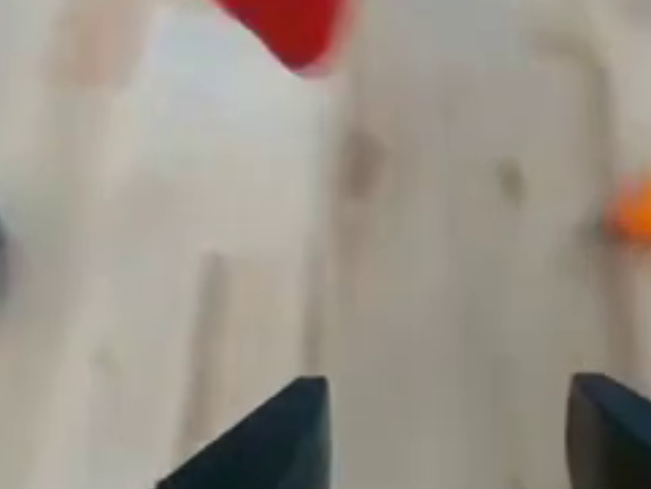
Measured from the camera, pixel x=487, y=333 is 34.6 cm away.
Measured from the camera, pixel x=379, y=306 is 35.2 cm away.
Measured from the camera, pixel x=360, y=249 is 36.4 cm away.
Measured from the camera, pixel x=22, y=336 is 34.9 cm away.
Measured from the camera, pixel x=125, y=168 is 38.4 cm away.
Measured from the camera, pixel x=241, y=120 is 39.5 cm away.
